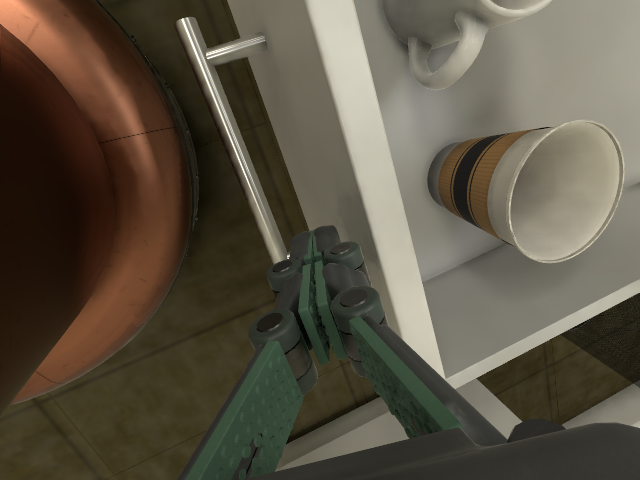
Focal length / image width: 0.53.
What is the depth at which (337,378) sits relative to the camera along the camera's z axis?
740mm

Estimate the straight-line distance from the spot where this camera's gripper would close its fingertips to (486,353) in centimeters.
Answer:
15.1

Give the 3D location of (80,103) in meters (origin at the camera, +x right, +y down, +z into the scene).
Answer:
(-0.220, -0.126, 0.322)

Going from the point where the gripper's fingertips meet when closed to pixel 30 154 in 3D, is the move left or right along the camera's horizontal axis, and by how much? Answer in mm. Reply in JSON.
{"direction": "left", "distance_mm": 174}

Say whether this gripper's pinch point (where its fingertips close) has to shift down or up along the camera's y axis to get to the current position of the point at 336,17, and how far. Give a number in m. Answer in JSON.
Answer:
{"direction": "up", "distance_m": 0.091}

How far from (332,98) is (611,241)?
0.31 m

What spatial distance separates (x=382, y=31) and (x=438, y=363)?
24.1cm

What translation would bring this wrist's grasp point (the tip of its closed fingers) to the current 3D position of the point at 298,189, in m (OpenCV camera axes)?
(-0.018, -0.055, 0.125)

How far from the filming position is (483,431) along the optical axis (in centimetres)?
6.6

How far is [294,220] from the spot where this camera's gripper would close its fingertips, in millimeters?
452

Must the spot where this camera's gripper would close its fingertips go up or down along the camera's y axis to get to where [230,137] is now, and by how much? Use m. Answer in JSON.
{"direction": "up", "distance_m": 0.071}

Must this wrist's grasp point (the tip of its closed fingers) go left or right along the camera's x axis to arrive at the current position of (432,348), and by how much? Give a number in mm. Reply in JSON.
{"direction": "right", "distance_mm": 58}

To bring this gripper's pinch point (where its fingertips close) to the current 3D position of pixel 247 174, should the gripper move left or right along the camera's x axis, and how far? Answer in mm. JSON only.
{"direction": "left", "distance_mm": 44}

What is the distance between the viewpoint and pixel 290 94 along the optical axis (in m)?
0.19

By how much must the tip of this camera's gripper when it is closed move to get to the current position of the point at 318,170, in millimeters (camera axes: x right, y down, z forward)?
(-1, -52, 30)

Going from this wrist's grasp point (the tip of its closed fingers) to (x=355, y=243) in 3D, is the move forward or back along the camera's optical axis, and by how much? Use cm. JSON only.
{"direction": "back", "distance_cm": 2.3}

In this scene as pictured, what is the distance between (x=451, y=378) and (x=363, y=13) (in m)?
0.27

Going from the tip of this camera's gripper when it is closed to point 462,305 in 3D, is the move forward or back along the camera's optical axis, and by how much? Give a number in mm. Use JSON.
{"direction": "forward", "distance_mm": 125}

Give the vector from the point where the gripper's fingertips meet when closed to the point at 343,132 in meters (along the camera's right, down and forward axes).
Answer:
(0.009, -0.054, -0.033)

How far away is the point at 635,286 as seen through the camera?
0.849 feet
